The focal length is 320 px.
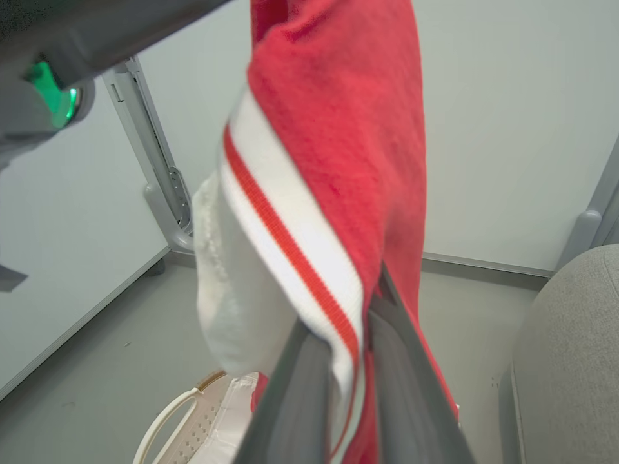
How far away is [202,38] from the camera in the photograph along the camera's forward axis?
63.6cm

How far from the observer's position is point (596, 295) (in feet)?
0.960

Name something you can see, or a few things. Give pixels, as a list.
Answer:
- striped hem (291, 258)

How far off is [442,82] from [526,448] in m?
0.539

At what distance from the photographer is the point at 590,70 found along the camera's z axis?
42.8 cm

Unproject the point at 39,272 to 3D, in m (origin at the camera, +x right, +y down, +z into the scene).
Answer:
(-0.473, 0.071, 0.590)

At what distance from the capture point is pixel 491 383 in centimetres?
52.9

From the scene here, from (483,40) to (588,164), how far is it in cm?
28.0

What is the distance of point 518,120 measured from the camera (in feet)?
1.647

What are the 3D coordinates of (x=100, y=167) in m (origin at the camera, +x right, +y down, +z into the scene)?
(-0.410, -0.128, 0.656)

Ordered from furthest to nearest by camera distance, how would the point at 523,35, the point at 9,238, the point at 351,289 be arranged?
1. the point at 9,238
2. the point at 523,35
3. the point at 351,289

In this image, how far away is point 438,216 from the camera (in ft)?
2.163

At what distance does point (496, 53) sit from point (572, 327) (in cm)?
41.8

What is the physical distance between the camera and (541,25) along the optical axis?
0.424m

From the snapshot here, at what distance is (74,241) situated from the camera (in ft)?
2.088

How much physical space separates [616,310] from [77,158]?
82.4cm

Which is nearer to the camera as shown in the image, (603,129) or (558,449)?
(558,449)

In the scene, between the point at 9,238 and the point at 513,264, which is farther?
the point at 513,264
